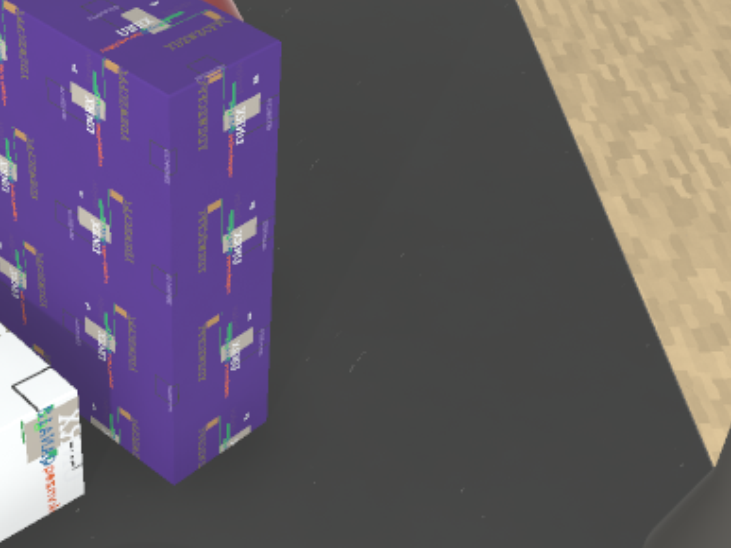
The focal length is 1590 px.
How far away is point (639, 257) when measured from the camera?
2.264m

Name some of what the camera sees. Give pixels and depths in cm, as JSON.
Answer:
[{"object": "box", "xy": [23, 129], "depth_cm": 64.7}]

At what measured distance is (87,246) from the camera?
0.654 meters

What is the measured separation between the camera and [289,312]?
79.3 centimetres

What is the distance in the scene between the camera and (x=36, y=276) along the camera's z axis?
69.5 centimetres

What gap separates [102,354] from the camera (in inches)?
26.98

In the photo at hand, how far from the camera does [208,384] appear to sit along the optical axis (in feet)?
2.224

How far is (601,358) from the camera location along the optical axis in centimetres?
78.2
